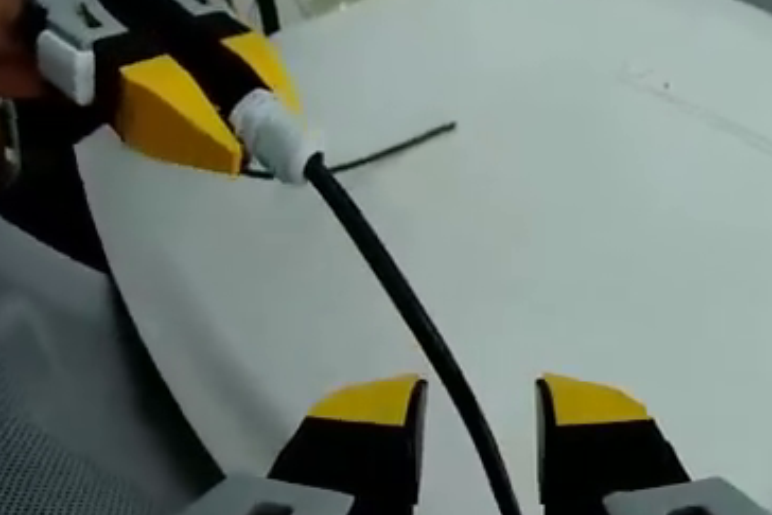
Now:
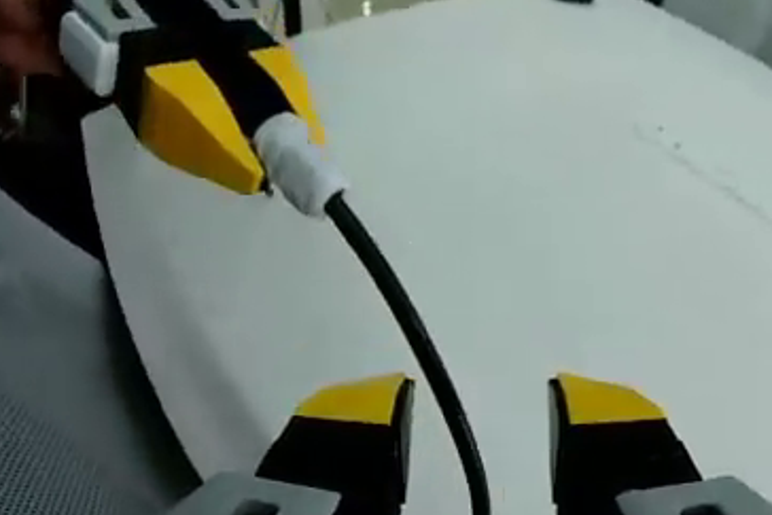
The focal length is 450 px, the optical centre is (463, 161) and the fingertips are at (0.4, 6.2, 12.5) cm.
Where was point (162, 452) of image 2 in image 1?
[181, 449]
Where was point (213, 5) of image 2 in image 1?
[182, 3]
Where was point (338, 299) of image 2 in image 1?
[339, 277]
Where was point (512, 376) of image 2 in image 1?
[511, 341]
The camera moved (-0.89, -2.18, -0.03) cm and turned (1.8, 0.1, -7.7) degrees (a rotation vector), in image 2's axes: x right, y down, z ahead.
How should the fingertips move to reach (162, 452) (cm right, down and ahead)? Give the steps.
Same point in image 1: (181, 449)
Lens distortion: too large to triangulate
Estimated depth ~ 19.7 cm
Right of the camera ~ -19.7 cm
Down from the camera ~ 19.0 cm
From the fingertips = (right, down, depth) - fingertips = (-19.7, 19.0, 19.7) - (0.4, 6.2, 12.5) = (-20.1, 12.8, 7.2) cm
Between the fingers? no
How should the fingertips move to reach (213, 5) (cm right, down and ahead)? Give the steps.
Same point in image 1: (182, 3)
Lens distortion: too large to triangulate
Estimated depth ~ 14.3 cm
Right of the camera ~ -9.4 cm
Down from the camera ~ -5.9 cm
From the fingertips = (right, down, depth) - fingertips = (-9.4, -5.9, 14.3) - (0.4, 6.2, 12.5) = (-9.8, -12.1, 1.8) cm
Between the fingers? no
